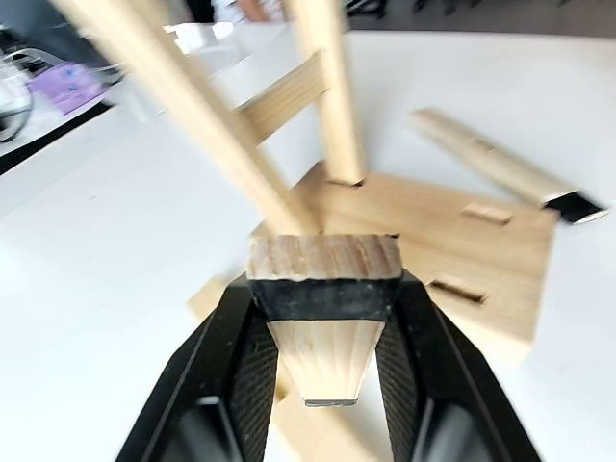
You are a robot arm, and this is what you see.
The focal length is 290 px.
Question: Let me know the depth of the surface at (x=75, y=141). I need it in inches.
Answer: ~20.5 inches

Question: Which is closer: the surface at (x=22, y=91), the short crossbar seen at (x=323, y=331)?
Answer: the short crossbar seen at (x=323, y=331)

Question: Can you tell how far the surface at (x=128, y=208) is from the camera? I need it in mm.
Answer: ~369 millimeters

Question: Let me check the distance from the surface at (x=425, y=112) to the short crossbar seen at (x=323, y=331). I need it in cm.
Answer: ~37.3 centimeters

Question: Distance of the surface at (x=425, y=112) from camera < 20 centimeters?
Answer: no

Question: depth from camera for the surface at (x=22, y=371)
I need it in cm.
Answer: ~24.7 centimeters

